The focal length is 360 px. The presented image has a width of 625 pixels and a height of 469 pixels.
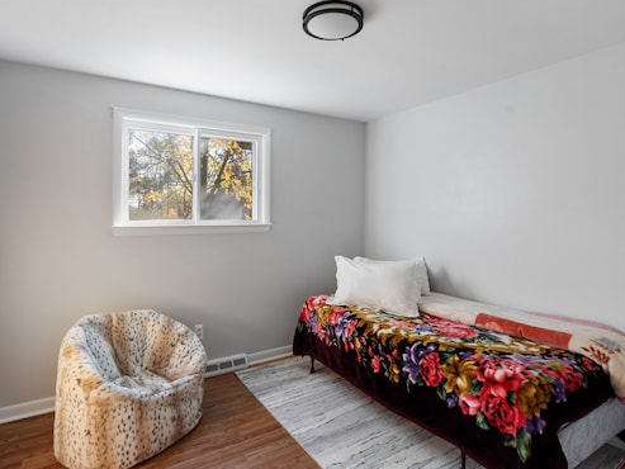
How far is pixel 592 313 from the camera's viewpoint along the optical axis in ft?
7.56

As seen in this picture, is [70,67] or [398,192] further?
[398,192]

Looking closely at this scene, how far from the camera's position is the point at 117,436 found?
188 centimetres

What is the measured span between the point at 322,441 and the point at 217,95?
2737 millimetres

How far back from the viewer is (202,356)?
2367 millimetres

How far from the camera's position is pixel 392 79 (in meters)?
2.71

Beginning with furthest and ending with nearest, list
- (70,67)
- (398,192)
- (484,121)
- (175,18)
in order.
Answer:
(398,192)
(484,121)
(70,67)
(175,18)

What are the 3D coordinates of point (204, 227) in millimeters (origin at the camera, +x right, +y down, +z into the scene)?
(-924, -60, 3035)

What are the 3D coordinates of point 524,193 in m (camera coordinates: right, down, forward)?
(1.53, -0.30, 2.64)

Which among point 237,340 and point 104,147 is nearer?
point 104,147

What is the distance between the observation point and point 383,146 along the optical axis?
377 cm

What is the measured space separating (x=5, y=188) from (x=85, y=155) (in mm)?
521

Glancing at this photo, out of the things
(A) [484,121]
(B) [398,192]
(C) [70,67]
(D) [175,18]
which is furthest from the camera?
(B) [398,192]

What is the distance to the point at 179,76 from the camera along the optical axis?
261cm

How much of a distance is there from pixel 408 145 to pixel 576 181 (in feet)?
4.83

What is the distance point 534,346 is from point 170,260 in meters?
2.59

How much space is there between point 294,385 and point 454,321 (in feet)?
4.36

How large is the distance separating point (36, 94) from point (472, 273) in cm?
349

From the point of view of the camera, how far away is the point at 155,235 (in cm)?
281

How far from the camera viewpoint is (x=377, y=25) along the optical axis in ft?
6.39

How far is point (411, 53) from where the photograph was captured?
228 centimetres

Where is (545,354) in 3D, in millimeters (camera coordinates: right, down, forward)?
(1245, 640, 1954)

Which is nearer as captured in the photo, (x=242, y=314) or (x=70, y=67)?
(x=70, y=67)
